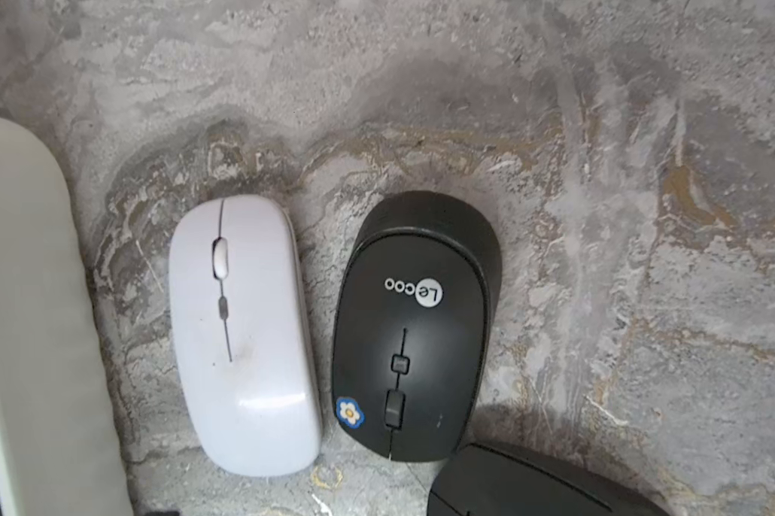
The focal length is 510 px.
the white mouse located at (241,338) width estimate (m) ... 0.057
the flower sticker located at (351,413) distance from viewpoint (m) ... 0.200
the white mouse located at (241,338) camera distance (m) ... 0.199
